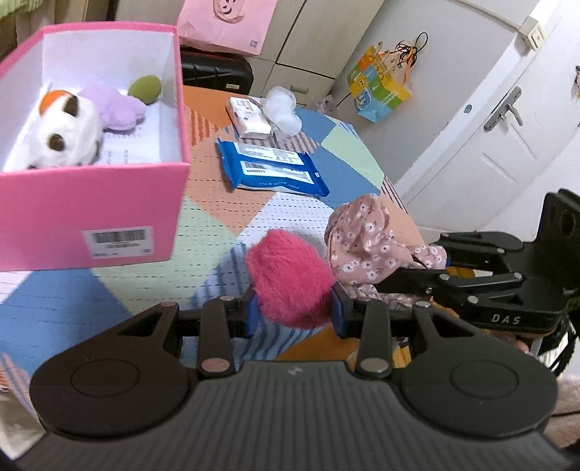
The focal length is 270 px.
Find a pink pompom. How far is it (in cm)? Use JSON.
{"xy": [293, 282], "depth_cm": 13.3}
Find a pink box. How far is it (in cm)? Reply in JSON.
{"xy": [111, 211], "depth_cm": 13.3}
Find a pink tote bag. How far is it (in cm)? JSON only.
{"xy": [208, 25], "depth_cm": 68.3}
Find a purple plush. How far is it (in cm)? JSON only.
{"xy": [119, 112], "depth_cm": 24.2}
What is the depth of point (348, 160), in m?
0.437
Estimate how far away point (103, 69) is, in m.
0.258
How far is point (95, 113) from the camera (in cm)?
19.2
